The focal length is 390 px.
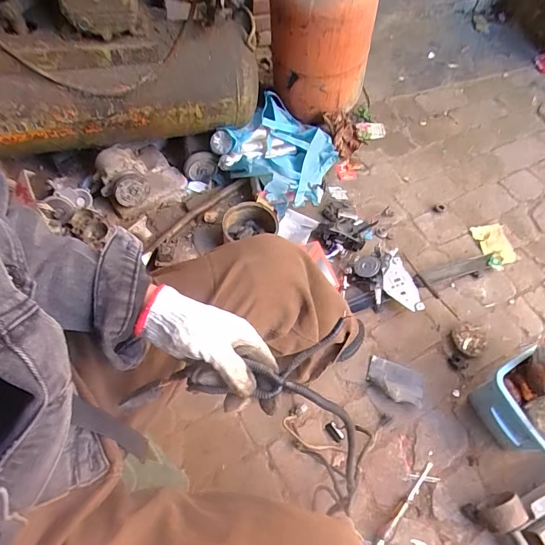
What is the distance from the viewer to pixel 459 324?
1027 millimetres

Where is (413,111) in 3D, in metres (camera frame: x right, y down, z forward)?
(0.538, -0.614, 1.489)

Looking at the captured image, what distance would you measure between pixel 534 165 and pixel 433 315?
80.2 cm

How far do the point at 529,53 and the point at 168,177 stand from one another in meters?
1.880

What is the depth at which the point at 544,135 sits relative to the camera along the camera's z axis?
5.010 ft

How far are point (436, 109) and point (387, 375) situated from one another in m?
1.088

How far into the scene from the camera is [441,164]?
1365 millimetres

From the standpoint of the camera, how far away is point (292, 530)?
41.0cm

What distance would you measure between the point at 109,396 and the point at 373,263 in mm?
784

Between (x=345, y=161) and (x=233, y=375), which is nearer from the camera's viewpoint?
(x=233, y=375)

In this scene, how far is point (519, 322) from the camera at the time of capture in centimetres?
107.3

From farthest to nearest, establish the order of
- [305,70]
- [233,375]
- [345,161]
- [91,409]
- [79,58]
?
1. [345,161]
2. [305,70]
3. [79,58]
4. [91,409]
5. [233,375]

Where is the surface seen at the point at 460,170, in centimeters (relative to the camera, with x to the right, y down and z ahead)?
(65.1, -35.3, 135.2)

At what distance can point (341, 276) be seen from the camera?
1.095 m

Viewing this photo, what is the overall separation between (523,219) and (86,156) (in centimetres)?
140.8

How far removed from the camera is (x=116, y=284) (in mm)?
388

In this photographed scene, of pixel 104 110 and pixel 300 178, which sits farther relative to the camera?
pixel 300 178

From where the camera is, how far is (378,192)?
4.121 feet

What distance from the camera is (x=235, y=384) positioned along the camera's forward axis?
37.7cm

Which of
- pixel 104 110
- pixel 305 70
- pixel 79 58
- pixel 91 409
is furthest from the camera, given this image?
pixel 305 70

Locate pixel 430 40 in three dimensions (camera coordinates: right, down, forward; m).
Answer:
(0.659, -0.968, 1.632)

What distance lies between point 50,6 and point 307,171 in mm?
722

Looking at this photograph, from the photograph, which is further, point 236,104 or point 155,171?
point 155,171
